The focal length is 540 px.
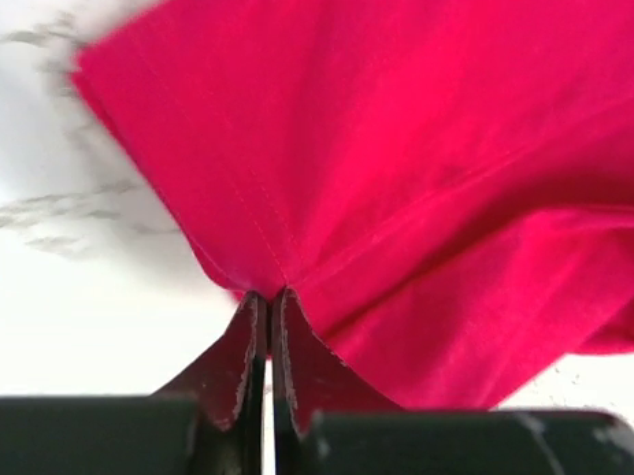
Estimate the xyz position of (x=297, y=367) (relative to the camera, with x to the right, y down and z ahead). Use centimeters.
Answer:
(-0.3, 2.2, 9.0)

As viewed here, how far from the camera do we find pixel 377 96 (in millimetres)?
159

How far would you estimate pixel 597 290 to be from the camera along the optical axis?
20.5 cm

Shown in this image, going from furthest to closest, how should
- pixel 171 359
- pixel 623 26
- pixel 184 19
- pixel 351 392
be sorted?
1. pixel 171 359
2. pixel 623 26
3. pixel 184 19
4. pixel 351 392

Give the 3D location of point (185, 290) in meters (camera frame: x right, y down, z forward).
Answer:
(-0.046, 0.019, 0.184)

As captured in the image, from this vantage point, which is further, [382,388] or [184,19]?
[382,388]

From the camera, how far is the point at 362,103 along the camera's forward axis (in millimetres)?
159

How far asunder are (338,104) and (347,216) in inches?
1.42

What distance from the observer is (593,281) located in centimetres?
20.4

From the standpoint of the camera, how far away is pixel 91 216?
0.17 meters

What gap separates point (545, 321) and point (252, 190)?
119 millimetres

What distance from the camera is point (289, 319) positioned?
11.7cm

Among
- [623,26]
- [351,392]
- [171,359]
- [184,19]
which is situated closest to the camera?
[351,392]

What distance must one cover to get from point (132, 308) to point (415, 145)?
110 mm

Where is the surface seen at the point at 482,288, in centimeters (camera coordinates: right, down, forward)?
(5.7, 1.7, 18.9)

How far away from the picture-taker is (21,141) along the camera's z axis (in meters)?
0.15

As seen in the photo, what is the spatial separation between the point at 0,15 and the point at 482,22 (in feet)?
0.44

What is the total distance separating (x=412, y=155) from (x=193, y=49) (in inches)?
2.91

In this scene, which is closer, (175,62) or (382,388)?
(175,62)

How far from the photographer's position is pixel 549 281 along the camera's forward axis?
0.20m

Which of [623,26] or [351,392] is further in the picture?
[623,26]

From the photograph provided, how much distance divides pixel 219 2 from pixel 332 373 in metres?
0.11

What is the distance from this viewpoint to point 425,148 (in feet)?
0.57
